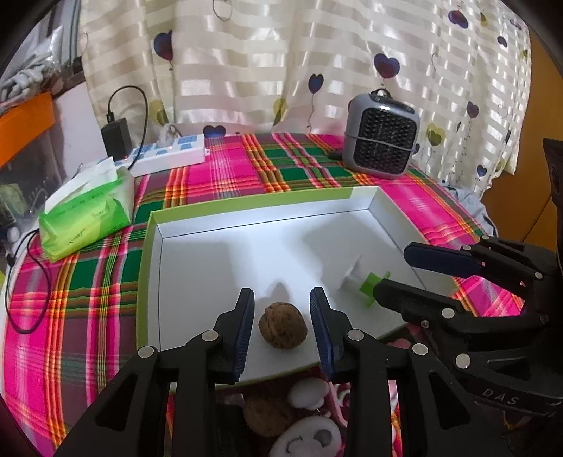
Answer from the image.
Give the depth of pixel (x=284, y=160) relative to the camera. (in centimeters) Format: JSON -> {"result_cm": 33.3}
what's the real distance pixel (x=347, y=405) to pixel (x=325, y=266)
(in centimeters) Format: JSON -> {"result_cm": 11.9}
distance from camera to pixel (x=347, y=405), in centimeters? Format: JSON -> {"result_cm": 9.9}
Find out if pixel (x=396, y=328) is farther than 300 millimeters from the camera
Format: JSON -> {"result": false}
